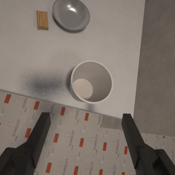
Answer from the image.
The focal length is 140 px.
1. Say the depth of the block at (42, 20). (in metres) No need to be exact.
Somewhere near 0.32 m.
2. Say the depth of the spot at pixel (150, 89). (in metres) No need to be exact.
Somewhere near 0.66 m.
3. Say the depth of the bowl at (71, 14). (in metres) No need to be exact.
Somewhere near 0.36 m.
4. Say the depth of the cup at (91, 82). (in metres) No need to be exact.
Somewhere near 0.33 m.
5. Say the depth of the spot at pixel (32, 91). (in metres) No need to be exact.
Somewhere near 0.29 m.
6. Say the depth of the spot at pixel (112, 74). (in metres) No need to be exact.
Somewhere near 0.36 m.
